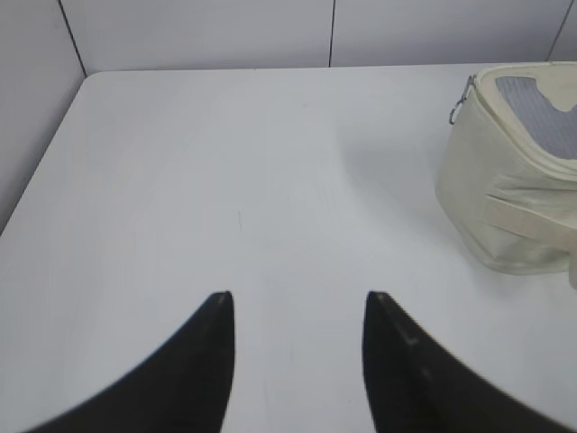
pixel <254, 81> distance to camera:
68.7 cm
pixel <488, 185>/pixel <273, 220> farther from lens:
Pixel <273, 220>
Euclidean pixel <273, 220>–pixel <488, 185>:
21.5 cm
pixel <305, 384> depth (from camera):
35.8 cm
pixel <530, 14> distance from lens:
69.7 cm
camera depth of pixel <242, 78>:
69.3 cm
pixel <211, 18> depth:
66.2 cm
Euclidean distance pixel <211, 18> to pixel <242, 78>:
9.6 cm
